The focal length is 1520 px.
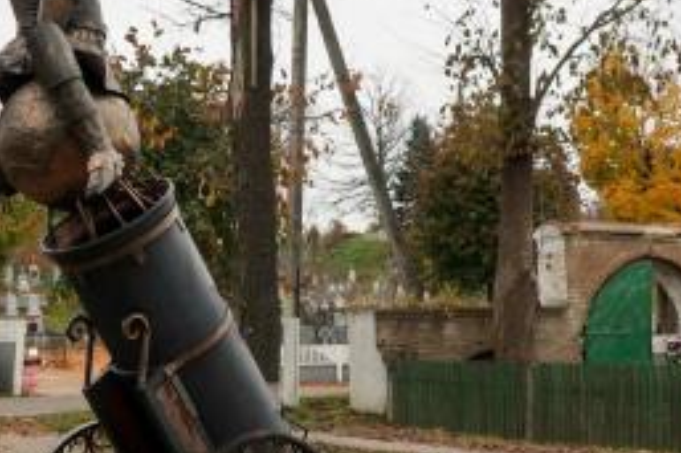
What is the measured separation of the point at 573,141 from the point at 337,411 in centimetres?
576

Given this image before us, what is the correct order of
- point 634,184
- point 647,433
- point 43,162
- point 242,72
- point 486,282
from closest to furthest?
point 43,162 → point 242,72 → point 647,433 → point 486,282 → point 634,184

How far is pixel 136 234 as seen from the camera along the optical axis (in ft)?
21.1

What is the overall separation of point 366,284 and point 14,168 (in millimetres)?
62153

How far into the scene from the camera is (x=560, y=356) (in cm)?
2538

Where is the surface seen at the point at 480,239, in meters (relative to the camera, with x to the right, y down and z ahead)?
(3.41, 0.33, 37.42)

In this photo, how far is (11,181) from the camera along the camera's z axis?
658cm

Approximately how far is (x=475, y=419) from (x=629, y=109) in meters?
5.19

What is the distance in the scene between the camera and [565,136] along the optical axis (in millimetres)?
23161

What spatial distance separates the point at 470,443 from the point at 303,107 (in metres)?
5.27

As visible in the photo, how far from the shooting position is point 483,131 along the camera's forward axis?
22.6 metres

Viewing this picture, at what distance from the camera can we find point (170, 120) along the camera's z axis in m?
27.2

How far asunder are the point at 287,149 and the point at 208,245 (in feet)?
20.5

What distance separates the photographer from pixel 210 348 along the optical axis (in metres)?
6.65

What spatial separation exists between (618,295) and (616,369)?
4996 millimetres

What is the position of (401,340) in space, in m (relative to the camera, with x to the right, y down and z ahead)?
(1.00, 1.87, 25.04)

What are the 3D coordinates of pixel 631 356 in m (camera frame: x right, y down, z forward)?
(4.90, 2.20, 26.00)

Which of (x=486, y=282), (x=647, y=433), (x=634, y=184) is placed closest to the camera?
(x=647, y=433)

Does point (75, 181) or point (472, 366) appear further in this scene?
point (472, 366)

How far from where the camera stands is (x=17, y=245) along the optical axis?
48387 mm

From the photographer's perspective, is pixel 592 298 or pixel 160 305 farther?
pixel 592 298

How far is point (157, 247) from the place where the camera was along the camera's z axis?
654cm

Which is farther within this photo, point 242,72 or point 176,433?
point 242,72
